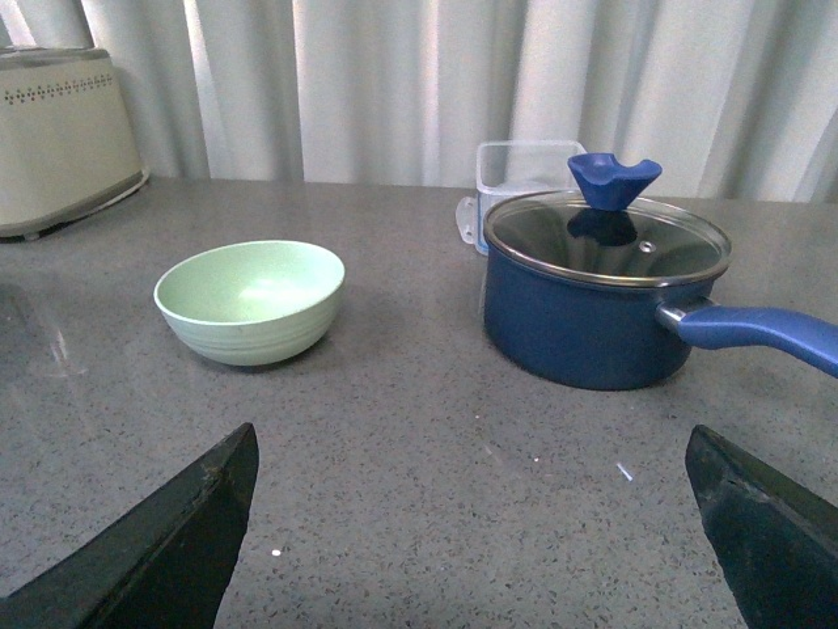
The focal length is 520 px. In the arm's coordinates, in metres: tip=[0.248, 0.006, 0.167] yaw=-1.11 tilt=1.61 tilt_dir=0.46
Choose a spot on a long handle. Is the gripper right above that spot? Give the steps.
Long handle: at (760, 334)
Spot straight below the gripper: below the image
Error right in the image ≈ 0.161 m
Error up in the image ≈ 0.148 m
Image right, in the arm's axes = (cos(yaw), sin(yaw)) = (cos(-1.11), sin(-1.11)) = (0.445, -0.896)
Image up, in the arm's axes = (-sin(yaw), cos(yaw)) = (0.896, 0.445)
Move = error right × image right + error up × image up = 0.161 × (0.445, -0.896) + 0.148 × (0.896, 0.445) = (0.204, -0.078) m
New position = tip + move = (0.248, 0.006) + (0.204, -0.078) = (0.452, -0.072) m
Length of the move = √(0.204² + (-0.078)²) = 0.218 m
Lined up (within 0.02 m)? 0.218 ≥ 0.02, so no
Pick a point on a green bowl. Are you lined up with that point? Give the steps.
Green bowl: at (250, 299)
Spot straight below the gripper: below the image
Error right in the image ≈ -0.154 m
Error up in the image ≈ 0.318 m
Image right, in the arm's axes = (cos(yaw), sin(yaw)) = (cos(-1.11), sin(-1.11)) = (0.445, -0.896)
Image up, in the arm's axes = (-sin(yaw), cos(yaw)) = (0.896, 0.445)
Move = error right × image right + error up × image up = -0.154 × (0.445, -0.896) + 0.318 × (0.896, 0.445) = (0.216, 0.279) m
New position = tip + move = (0.248, 0.006) + (0.216, 0.279) = (0.464, 0.285) m
Length of the move = √(0.216² + 0.279²) = 0.353 m
Lined up (within 0.02 m)? 0.353 ≥ 0.02, so no
